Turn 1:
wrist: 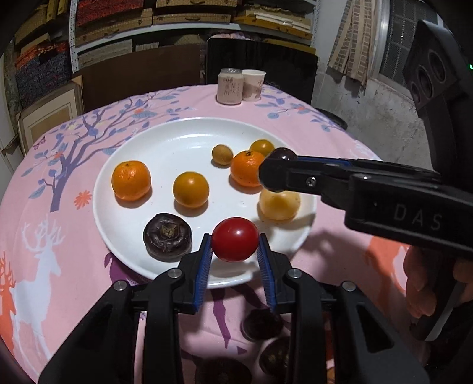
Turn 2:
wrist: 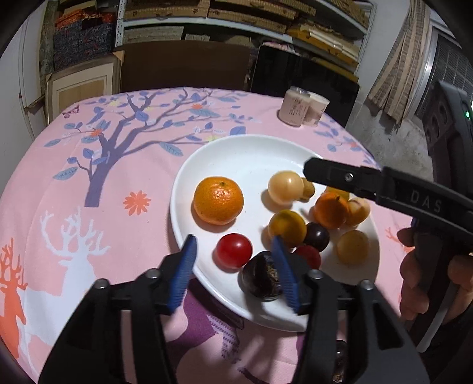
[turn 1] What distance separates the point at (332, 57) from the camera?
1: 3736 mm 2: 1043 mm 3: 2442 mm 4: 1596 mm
2

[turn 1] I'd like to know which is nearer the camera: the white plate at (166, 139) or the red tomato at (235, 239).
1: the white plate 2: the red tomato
2

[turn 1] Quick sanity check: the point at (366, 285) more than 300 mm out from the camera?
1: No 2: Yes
1

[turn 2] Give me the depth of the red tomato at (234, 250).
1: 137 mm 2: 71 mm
1

